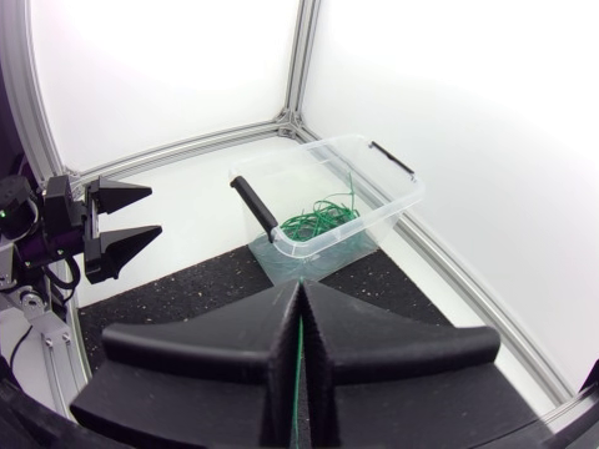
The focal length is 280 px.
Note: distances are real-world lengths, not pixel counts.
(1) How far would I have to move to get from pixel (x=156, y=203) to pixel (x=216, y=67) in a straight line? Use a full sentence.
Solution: The distance separating pixel (x=156, y=203) and pixel (x=216, y=67) is roughly 37.3 centimetres.
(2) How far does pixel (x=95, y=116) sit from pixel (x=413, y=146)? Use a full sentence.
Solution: The distance from pixel (x=413, y=146) to pixel (x=95, y=116) is 74.7 centimetres.
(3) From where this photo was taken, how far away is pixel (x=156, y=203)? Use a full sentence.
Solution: The range from the camera to pixel (x=156, y=203) is 58.5 centimetres.
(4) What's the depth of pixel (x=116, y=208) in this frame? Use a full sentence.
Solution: Looking through the camera, pixel (x=116, y=208) is about 33.1 centimetres away.
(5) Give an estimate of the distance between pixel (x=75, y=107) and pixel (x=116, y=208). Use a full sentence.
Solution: As the crow flies, pixel (x=75, y=107) to pixel (x=116, y=208) is 39.4 centimetres.
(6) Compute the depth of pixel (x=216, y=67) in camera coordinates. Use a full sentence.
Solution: The depth of pixel (x=216, y=67) is 62.6 centimetres.
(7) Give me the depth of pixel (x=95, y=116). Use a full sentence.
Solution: In this image, the depth of pixel (x=95, y=116) is roughly 51.6 centimetres.
